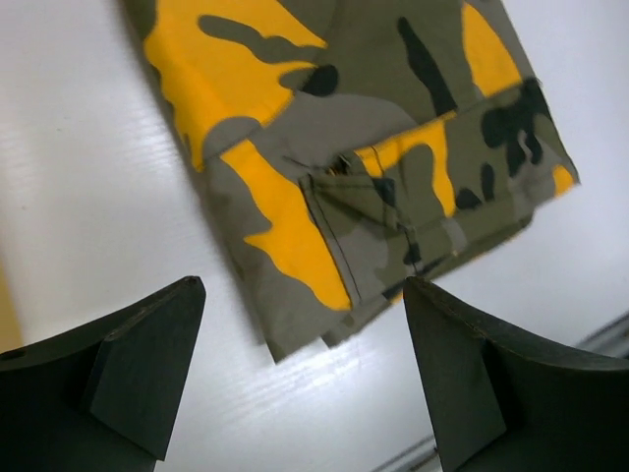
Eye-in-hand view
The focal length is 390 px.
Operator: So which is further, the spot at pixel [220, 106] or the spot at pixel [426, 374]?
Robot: spot at pixel [220, 106]
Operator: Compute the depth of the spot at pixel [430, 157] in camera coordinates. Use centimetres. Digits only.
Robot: 27.4
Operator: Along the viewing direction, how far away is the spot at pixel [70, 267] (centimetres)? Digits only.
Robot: 22.2
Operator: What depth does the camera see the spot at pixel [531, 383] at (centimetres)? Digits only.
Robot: 6.3
